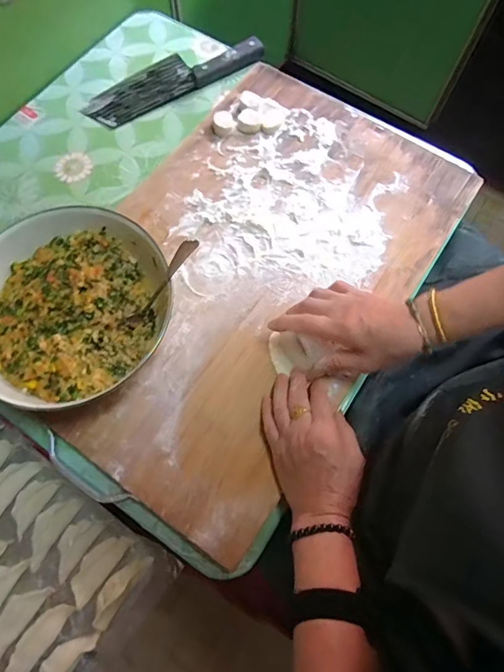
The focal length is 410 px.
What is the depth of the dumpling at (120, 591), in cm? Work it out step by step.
Edge pixels: (147, 556), (94, 628)
Physical size ≈ 9.0 cm
Size in pixels = √((147 − 94)² + (628 − 556)²) = 89 px
Distance = focal length × physical size ÷ size in pixels = 410 × 9.0 ÷ 89 = 41.5 cm
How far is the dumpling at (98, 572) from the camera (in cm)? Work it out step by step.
Edge pixels: (129, 538), (77, 608)
Physical size ≈ 9.0 cm
Size in pixels = √((129 − 77)² + (608 − 538)²) = 87 px
Distance = focal length × physical size ÷ size in pixels = 410 × 9.0 ÷ 87 = 42.4 cm
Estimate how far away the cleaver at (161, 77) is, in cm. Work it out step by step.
Edge pixels: (86, 116), (257, 38)
Physical size ≈ 27.3 cm
Size in pixels = √((257 − 86)² + (116 − 38)²) = 188 px
Distance = focal length × physical size ÷ size in pixels = 410 × 27.3 ÷ 188 = 59.5 cm
